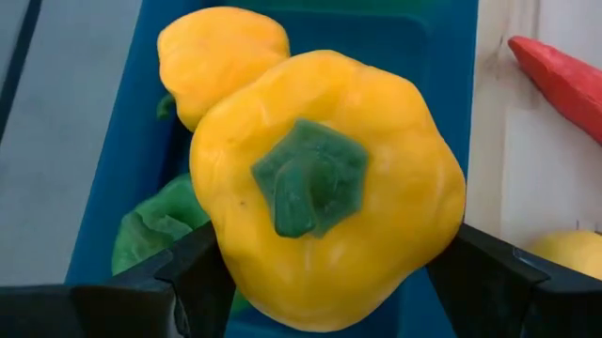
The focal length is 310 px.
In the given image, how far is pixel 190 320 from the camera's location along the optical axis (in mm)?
66

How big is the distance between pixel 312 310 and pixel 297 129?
0.140ft

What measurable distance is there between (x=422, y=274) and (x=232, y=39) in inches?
6.44

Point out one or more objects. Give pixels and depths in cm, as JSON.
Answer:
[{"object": "blue tray", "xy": [114, 161], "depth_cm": 16.8}, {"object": "yellow pepper", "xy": [324, 178], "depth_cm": 6.7}]

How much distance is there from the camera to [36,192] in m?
0.24

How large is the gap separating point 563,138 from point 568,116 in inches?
0.56

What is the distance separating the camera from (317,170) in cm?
6.6

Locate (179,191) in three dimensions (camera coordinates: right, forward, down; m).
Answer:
(-0.059, 0.144, 0.009)

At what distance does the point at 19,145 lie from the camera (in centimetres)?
24.9

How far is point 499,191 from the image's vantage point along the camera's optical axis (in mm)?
195

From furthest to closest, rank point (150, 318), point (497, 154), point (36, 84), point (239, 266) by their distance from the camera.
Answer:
point (36, 84) → point (497, 154) → point (239, 266) → point (150, 318)

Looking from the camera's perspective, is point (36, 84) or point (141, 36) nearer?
point (141, 36)

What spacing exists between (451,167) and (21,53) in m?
0.36

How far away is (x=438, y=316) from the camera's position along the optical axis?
0.14 m

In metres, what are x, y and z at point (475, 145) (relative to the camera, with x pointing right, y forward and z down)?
(0.115, 0.203, -0.018)

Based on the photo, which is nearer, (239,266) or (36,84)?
(239,266)

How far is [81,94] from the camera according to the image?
25.0 centimetres

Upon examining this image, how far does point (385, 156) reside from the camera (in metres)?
0.07
